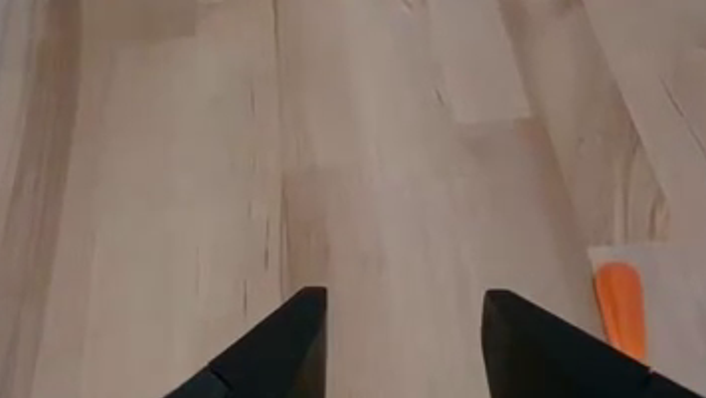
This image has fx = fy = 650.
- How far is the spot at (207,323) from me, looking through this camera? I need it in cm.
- roughly 28.7 cm
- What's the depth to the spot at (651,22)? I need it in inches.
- roughly 14.8 in
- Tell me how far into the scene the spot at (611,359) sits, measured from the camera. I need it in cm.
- roughly 7.8 cm
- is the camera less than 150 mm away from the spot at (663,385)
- yes
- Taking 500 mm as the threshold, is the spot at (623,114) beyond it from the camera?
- no
